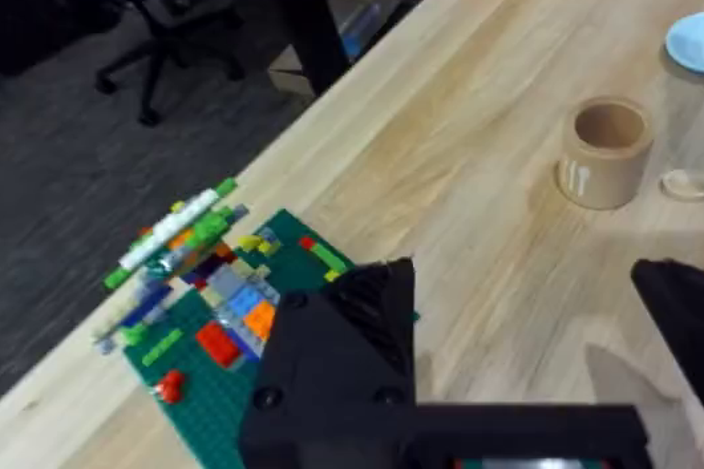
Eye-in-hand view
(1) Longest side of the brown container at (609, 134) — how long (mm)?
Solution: It's about 78 millimeters long.
